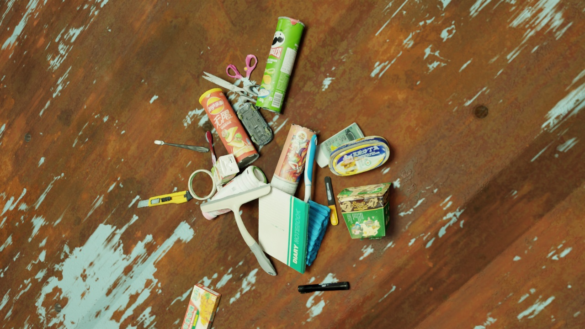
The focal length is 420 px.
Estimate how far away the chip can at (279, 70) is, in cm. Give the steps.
Edge pixels: (292, 18), (267, 109)
Physical size across the view ≈ 24.3 cm
Size in the image = √((292 − 267)² + (109 − 18)²) = 94 px
Depth = focal length × physical size ÷ size in the image = 420 × 24.3 ÷ 94 = 108.6 cm
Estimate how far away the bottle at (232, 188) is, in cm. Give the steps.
Edge pixels: (203, 215), (262, 171)
Physical size across the view ≈ 19.7 cm
Size in the image = √((262 − 203)² + (215 − 171)²) = 74 px
Depth = focal length × physical size ÷ size in the image = 420 × 19.7 ÷ 74 = 111.8 cm
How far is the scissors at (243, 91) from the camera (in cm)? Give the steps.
Edge pixels: (201, 76), (257, 86)
Physical size across the view ≈ 15.0 cm
Size in the image = √((257 − 201)² + (86 − 76)²) = 57 px
Depth = focal length × physical size ÷ size in the image = 420 × 15.0 ÷ 57 = 110.5 cm
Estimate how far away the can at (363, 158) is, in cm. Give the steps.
Edge pixels: (328, 166), (389, 146)
Physical size across the view ≈ 15.2 cm
Size in the image = √((389 − 328)² + (166 − 146)²) = 64 px
Depth = focal length × physical size ÷ size in the image = 420 × 15.2 ÷ 64 = 99.8 cm
